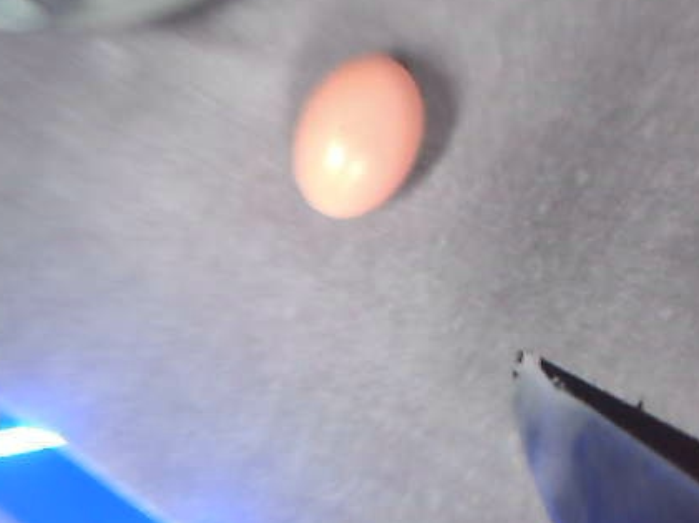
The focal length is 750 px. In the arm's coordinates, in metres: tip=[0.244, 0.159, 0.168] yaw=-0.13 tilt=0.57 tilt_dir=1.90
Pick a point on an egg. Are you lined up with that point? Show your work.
Egg: at (359, 135)
Where the gripper would land: (364, 350)
Gap right in the picture ≈ 0.004 m
Gap up in the picture ≈ 0.073 m
Picture right, in the arm's axes = (cos(yaw), sin(yaw)) = (cos(-0.13), sin(-0.13)) = (0.992, -0.130)
Picture up, in the arm's axes = (-sin(yaw), cos(yaw)) = (0.130, 0.992)
Move = gap right × picture right + gap up × picture up = 0.004 × (0.992, -0.130) + 0.073 × (0.130, 0.992) = (0.013, 0.072) m
New position = tip + move = (0.244, 0.159) + (0.013, 0.072) = (0.257, 0.231) m
Length of the move = √(0.013² + 0.072²) = 0.073 m
Lined up (within 0.02 m)? 0.073 ≥ 0.02, so no
